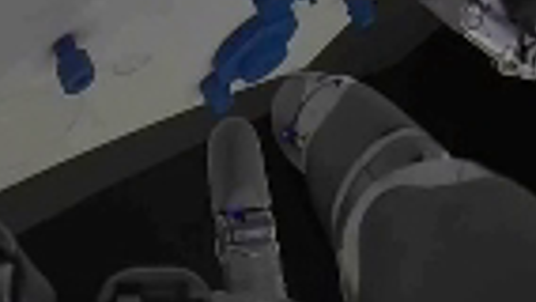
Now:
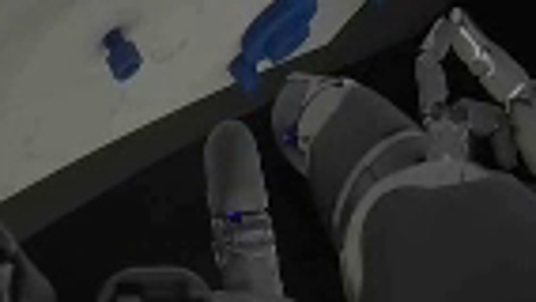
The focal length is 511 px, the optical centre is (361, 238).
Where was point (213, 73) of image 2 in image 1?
[180, 92]
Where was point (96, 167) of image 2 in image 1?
[53, 185]
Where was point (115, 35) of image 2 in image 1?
[66, 42]
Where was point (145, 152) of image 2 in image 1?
[108, 171]
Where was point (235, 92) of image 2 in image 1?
[207, 112]
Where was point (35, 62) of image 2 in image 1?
out of view
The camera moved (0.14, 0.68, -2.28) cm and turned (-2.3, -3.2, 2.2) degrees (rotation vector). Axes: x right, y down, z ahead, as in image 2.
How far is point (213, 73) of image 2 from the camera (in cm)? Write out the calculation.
Same point in image 1: (180, 92)
Lens distortion: too large to triangulate
Depth by eye: about 33.6 cm
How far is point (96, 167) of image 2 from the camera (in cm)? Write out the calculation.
Same point in image 1: (53, 185)
Lens distortion: too large to triangulate
Depth by eye: about 32.0 cm
